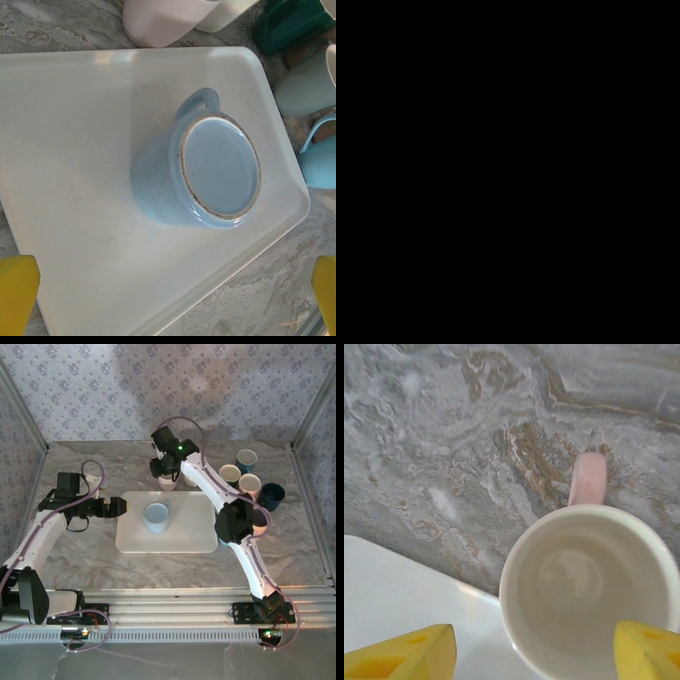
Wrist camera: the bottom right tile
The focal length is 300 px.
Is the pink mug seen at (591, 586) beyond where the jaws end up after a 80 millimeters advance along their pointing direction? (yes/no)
Yes

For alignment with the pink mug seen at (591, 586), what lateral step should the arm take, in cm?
4.6 right

